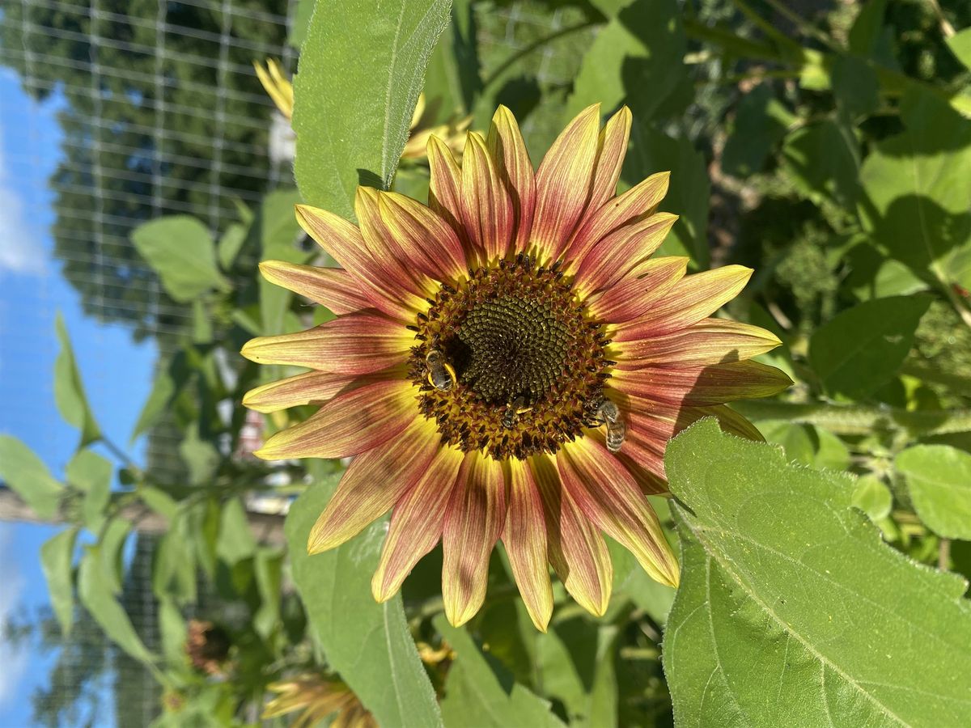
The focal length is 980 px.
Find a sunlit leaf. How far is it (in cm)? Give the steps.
Location: (72, 389)
Edge pixels: (57, 315), (86, 443)
Span in the image = √((86 − 57)² + (443 − 315)²) = 131 px
Actual span ≈ 6.4 cm
Distance from the camera = focal length × actual span / span in the image = 980 × 6.4 / 131 = 47.9 cm
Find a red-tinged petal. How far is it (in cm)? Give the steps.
Location: (469, 534)
Edge pixels: (453, 623), (485, 456)
Span in the image = √((485 − 453)² + (623 − 456)²) = 170 px
Actual span ≈ 4.4 cm
Distance from the camera = focal length × actual span / span in the image = 980 × 4.4 / 170 = 25.4 cm
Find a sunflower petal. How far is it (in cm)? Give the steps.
Location: (702, 383)
Edge pixels: (611, 384), (791, 380)
Span in the image = √((791 − 611)² + (384 − 380)²) = 180 px
Actual span ≈ 4.5 cm
Distance from the camera = focal length × actual span / span in the image = 980 × 4.5 / 180 = 24.5 cm
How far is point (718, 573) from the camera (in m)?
0.222
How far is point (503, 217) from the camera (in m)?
0.258
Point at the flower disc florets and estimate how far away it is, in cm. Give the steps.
Location: (510, 360)
Edge pixels: (495, 265), (524, 457)
Span in the image = √((524 − 495)² + (457 − 265)²) = 194 px
Actual span ≈ 5.6 cm
Distance from the camera = focal length × actual span / span in the image = 980 × 5.6 / 194 = 28.3 cm
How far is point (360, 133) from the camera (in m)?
0.243
